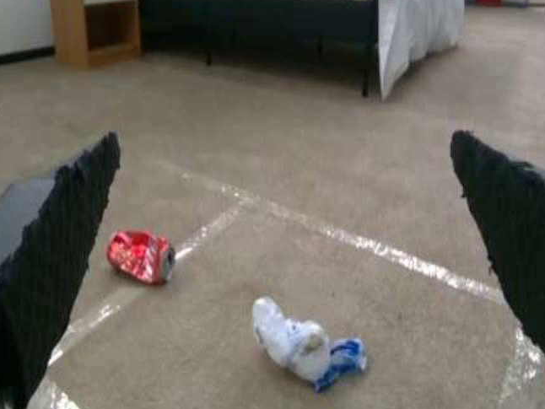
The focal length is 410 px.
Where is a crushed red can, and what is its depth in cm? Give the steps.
Location: (142, 254)
Edge pixels: (108, 245), (173, 265)
Size in the image = √((173 − 108)² + (265 − 245)²) = 68 px
Physical size ≈ 14.2 cm
Distance = focal length × physical size / size in the image = 410 × 14.2 / 68 = 85.6 cm
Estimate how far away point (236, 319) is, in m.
0.732
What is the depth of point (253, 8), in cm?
218.8
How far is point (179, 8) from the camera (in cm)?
249.5
